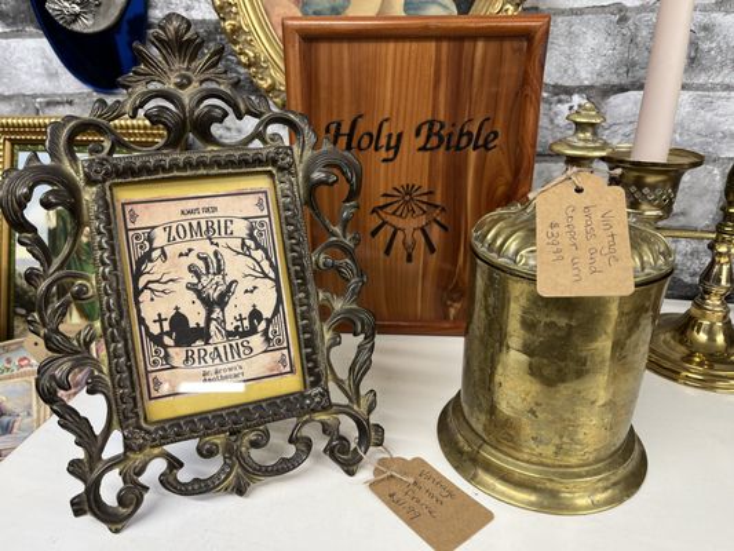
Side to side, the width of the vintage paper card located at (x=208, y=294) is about 9cm.
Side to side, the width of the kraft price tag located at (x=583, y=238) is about 5cm.
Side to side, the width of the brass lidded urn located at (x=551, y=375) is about 10cm.
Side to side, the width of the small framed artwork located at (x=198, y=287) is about 18cm.
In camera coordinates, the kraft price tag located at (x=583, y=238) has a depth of 48cm.
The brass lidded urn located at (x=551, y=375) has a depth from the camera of 49cm.
